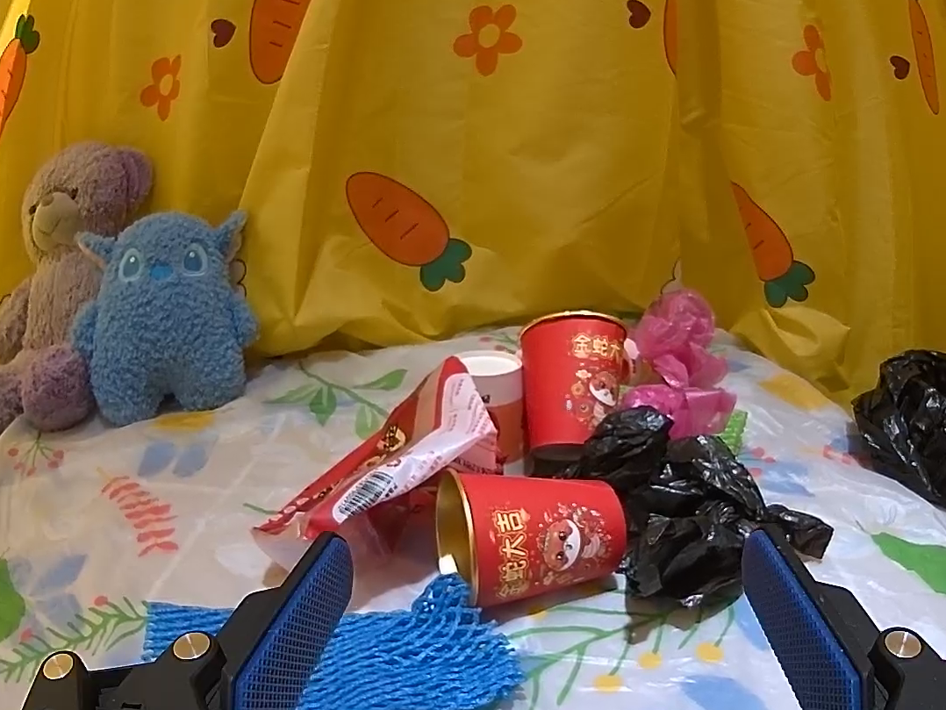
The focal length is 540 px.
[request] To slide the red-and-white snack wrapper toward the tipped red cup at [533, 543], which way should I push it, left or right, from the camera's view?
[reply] right
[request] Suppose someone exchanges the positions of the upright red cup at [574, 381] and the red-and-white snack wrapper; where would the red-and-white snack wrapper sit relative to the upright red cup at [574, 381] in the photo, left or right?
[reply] right
